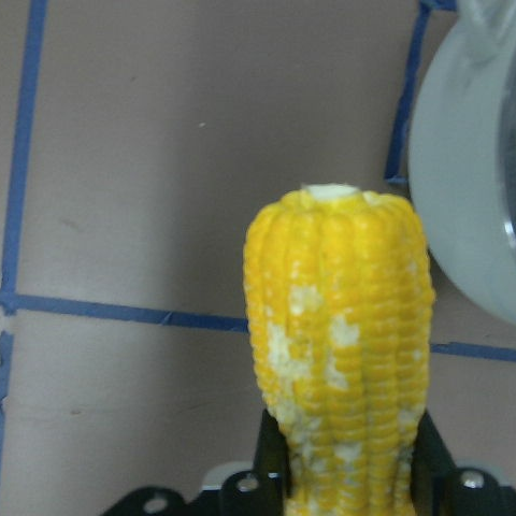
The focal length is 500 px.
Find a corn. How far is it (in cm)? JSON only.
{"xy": [339, 295], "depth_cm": 13.1}
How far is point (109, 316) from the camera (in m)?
0.345
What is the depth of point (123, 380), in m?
0.353
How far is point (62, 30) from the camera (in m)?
0.322
